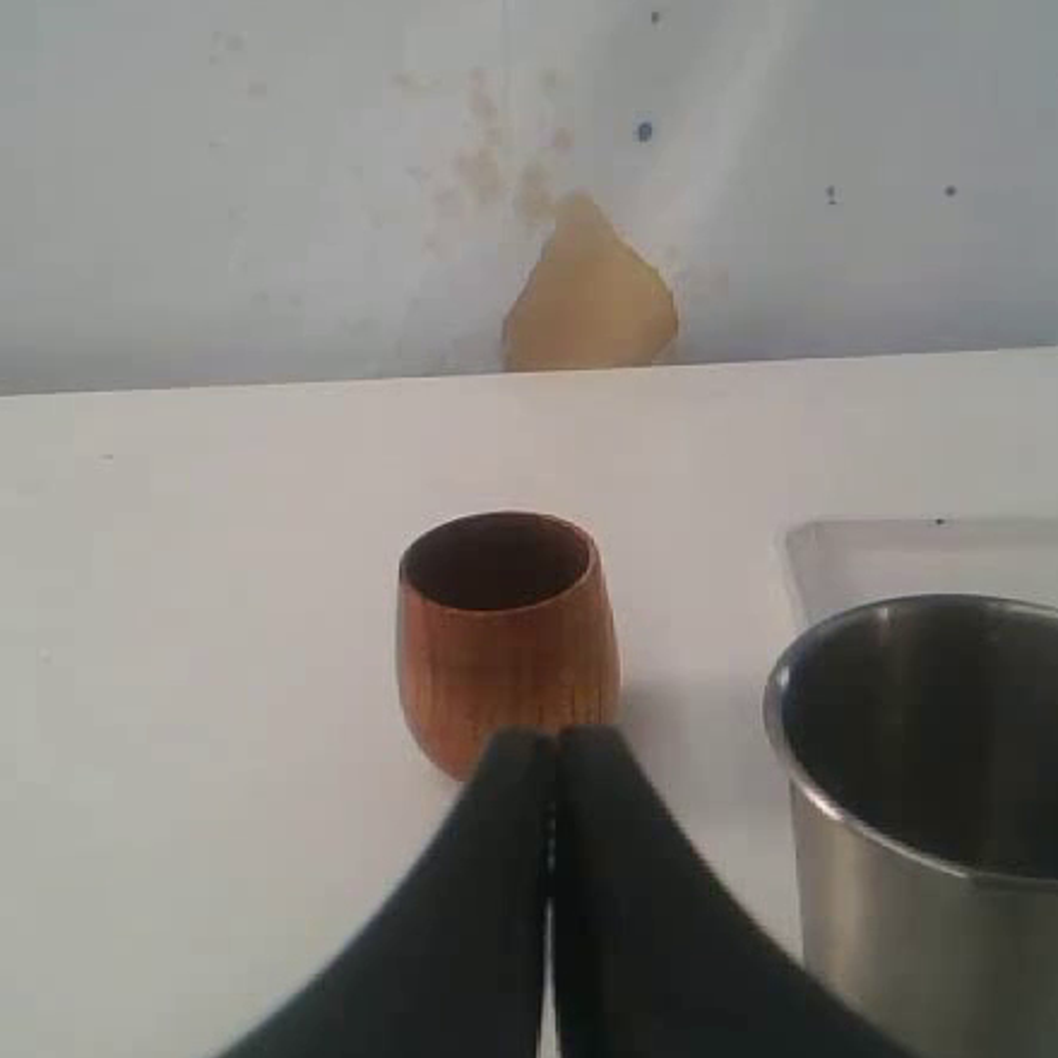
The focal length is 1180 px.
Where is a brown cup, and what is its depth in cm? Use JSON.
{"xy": [506, 638], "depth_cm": 35.5}
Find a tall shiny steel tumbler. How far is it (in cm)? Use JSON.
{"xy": [1020, 785], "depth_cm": 31.8}
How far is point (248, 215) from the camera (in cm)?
68.0
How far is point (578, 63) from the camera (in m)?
0.632
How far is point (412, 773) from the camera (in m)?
0.418
